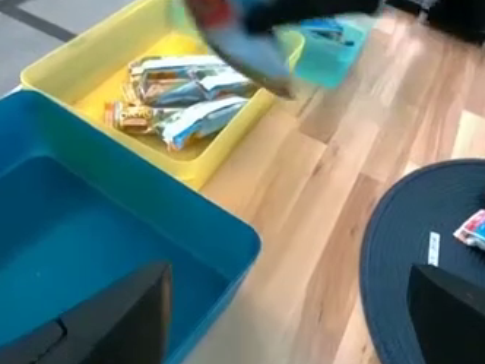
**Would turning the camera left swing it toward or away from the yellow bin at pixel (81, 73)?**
toward

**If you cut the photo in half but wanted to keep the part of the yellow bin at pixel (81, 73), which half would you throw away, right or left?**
right

